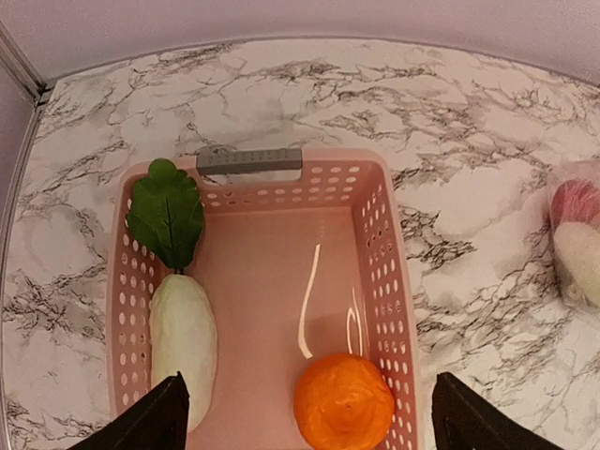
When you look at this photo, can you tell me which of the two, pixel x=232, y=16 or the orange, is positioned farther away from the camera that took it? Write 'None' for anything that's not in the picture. Pixel x=232, y=16
